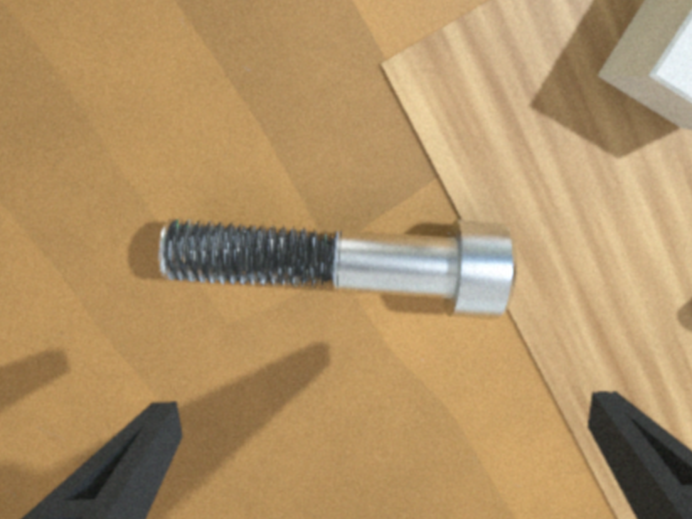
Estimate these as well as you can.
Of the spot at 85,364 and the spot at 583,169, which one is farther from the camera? The spot at 85,364
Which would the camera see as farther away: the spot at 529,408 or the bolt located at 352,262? The spot at 529,408
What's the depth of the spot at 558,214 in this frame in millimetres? 184mm
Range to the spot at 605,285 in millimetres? 191mm
